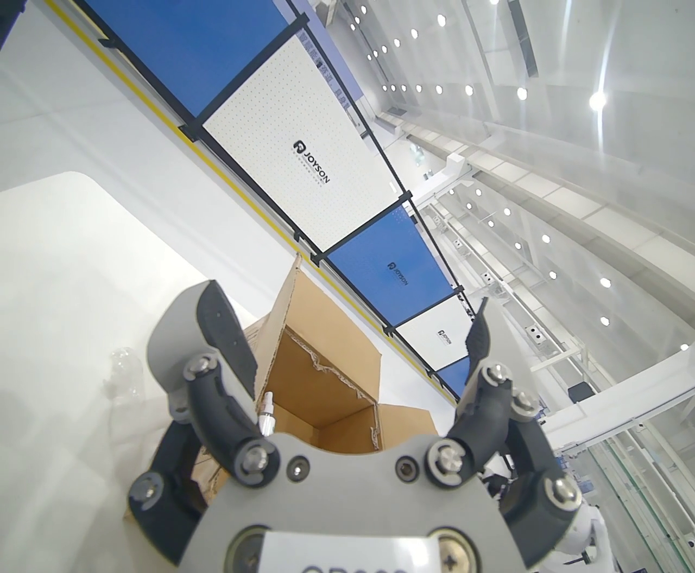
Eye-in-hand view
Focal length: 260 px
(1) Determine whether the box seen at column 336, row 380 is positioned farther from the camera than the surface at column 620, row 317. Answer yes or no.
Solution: no
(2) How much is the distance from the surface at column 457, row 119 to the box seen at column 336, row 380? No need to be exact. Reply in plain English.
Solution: The actual distance between the surface at column 457, row 119 and the box seen at column 336, row 380 is close to 1031 cm.
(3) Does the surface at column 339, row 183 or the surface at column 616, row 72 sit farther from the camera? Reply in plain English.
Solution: Seen from the camera, of the surface at column 339, row 183 and the surface at column 616, row 72 the further one is the surface at column 616, row 72.
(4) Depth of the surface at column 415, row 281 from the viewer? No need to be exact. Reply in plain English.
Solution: In camera coordinates, the surface at column 415, row 281 has a depth of 315 cm.
